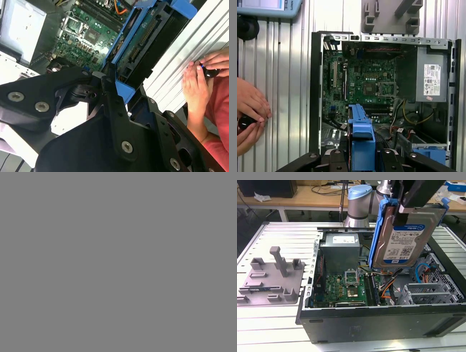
Any idea how far the blue bracket @ (360, 132) is from the point at (403, 147)? Roughly is fine.
Answer: 13 in
Need depth of the blue bracket @ (360, 132) from the camera. Roughly is fine.
Answer: 5 in
Quick one: depth of the point at (295, 55)? Roughly is fine.
Answer: 20 in
Estimate the camera's range to the point at (393, 6). Roughly is fine.
Answer: 20 in
Which is closest to the camera between the point at (313, 134) and the point at (246, 23)?
Answer: the point at (313, 134)
How far is the point at (265, 119) away from the point at (295, 55)? Roughly is fine.
Answer: 10 in
What's the length of the vector from the point at (246, 23) to the point at (313, 134)? Roughly is fine.
Answer: 17 in
